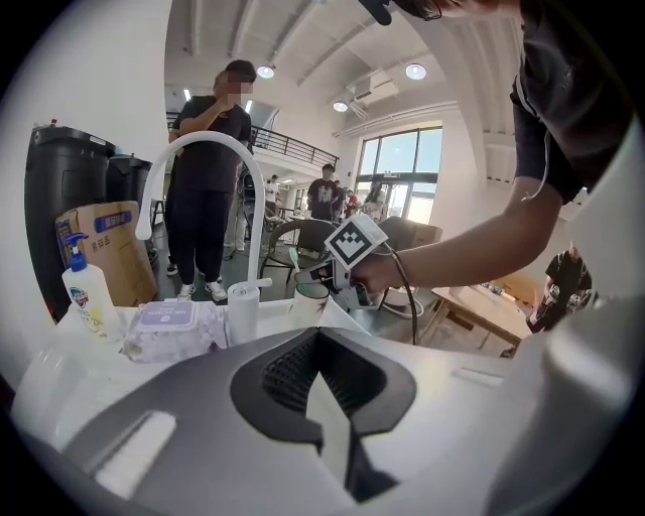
### Does this frame include the cup? True or false?
True.

### Depth to the point at column 376, row 254, please. I need it in cm.
25.0

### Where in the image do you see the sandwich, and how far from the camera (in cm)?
Sandwich not visible.

